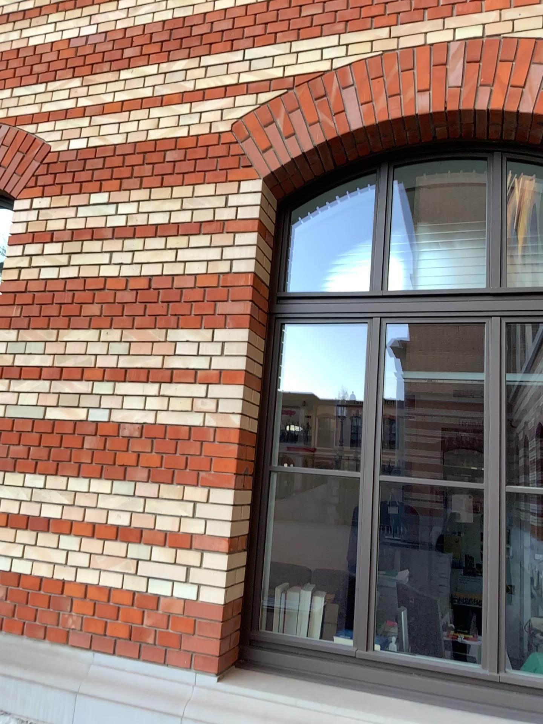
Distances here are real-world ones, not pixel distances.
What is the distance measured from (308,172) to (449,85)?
0.81 meters

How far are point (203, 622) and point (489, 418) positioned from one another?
1.58 metres

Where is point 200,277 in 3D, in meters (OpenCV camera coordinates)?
(-0.35, -0.39, 3.05)

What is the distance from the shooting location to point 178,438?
291cm

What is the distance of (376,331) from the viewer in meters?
2.99

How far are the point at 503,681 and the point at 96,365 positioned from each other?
2.37 metres

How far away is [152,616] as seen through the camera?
274 cm

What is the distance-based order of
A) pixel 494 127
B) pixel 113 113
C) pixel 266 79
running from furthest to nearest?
pixel 113 113 → pixel 266 79 → pixel 494 127

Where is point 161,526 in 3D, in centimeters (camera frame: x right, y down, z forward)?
(-52, 81, 284)

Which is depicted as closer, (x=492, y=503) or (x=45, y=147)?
(x=492, y=503)

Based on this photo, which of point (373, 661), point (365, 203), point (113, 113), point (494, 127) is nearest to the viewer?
point (373, 661)

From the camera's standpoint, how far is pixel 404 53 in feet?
9.80

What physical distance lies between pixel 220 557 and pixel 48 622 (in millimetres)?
930

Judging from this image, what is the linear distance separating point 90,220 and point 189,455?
1462mm

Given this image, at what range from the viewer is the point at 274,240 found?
10.5ft

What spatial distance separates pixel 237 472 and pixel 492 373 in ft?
4.14

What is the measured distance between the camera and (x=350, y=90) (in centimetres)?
303

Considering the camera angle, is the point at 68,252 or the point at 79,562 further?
the point at 68,252

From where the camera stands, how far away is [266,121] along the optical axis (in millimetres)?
3145

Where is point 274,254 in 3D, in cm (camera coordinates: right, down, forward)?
(2, -53, 318)

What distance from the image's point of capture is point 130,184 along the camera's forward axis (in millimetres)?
3332

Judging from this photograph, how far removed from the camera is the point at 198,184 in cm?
319

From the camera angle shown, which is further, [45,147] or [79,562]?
[45,147]
